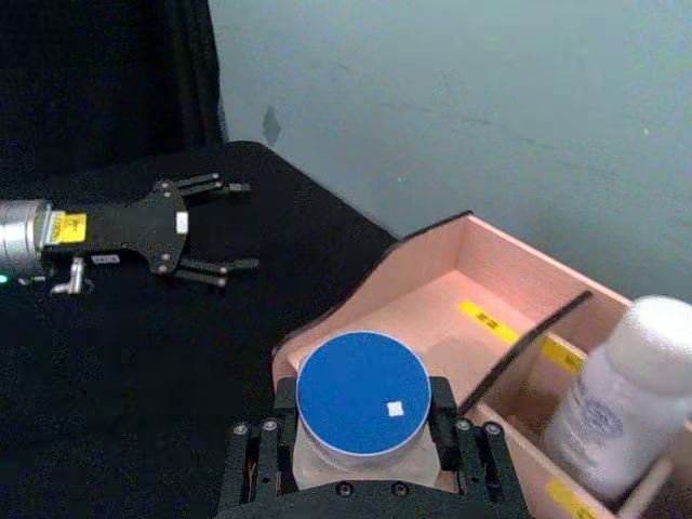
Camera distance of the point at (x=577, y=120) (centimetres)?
33.2 cm
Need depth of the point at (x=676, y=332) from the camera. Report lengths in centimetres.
16.3 cm
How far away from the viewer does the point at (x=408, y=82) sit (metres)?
0.466 m
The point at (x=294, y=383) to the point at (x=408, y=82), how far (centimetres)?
40.6 cm
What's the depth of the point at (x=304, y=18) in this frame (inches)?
22.8 in
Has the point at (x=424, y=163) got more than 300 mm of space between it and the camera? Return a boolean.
true
